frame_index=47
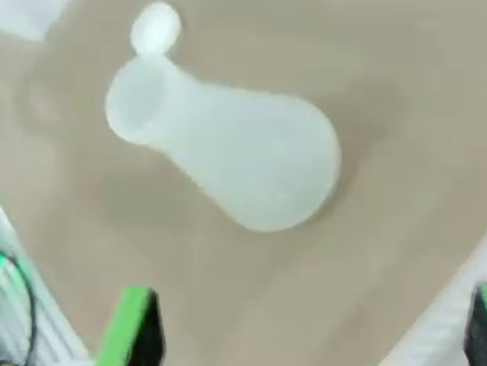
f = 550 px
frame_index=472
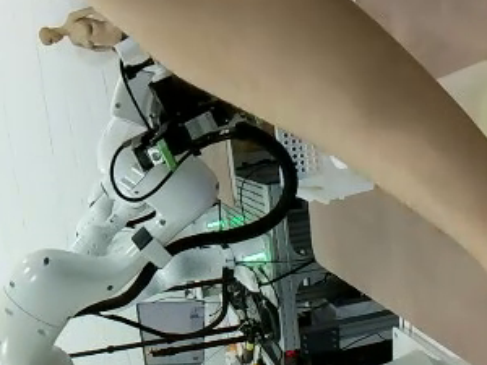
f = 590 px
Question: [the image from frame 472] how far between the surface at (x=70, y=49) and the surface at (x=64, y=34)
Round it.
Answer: 16 cm.

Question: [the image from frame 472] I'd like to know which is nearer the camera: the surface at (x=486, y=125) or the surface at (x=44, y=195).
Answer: The surface at (x=486, y=125).

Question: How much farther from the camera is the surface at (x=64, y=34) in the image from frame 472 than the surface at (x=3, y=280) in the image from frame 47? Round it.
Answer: 324 cm.

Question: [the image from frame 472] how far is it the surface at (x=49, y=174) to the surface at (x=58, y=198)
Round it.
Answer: 20 cm.

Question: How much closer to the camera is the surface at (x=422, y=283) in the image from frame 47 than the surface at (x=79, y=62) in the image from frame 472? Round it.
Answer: 383 cm.

